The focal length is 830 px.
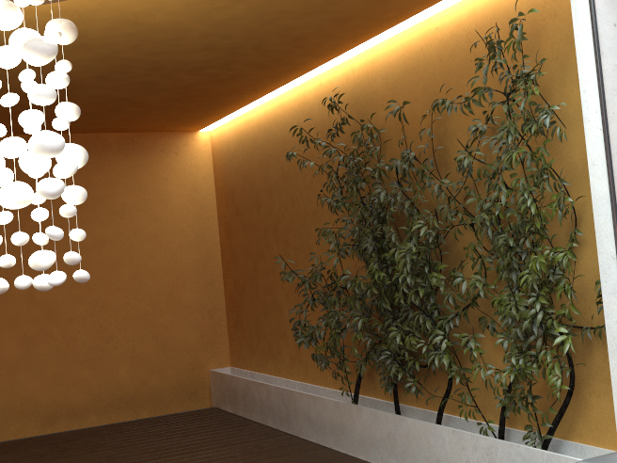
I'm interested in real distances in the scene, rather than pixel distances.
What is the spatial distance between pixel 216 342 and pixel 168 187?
5.74 ft

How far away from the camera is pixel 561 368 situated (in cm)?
423

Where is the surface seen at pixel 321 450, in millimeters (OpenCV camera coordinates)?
(96, 1703, 6527)

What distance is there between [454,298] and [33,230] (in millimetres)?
4916

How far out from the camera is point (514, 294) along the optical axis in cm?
462

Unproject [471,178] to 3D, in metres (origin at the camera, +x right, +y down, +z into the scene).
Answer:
(0.96, -0.31, 4.99)

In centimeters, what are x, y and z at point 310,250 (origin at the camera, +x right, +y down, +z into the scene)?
(2, 17, 719)

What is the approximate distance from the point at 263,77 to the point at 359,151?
107cm

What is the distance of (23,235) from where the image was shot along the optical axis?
352cm

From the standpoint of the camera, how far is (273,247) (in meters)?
7.88

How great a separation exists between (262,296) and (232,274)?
781mm

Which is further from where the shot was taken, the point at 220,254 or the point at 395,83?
the point at 220,254

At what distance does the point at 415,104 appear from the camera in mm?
5681

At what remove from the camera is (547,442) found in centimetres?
461

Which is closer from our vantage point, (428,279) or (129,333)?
(428,279)

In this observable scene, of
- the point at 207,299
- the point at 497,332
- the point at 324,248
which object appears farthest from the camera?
the point at 207,299

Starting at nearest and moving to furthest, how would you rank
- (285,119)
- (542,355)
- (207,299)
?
(542,355)
(285,119)
(207,299)

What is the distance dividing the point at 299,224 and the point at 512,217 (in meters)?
2.74

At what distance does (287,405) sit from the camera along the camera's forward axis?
7245 millimetres

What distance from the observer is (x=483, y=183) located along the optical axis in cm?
511

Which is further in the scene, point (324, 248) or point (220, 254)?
point (220, 254)

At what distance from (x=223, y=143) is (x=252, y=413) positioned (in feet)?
9.30

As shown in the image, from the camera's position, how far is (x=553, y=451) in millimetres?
4721
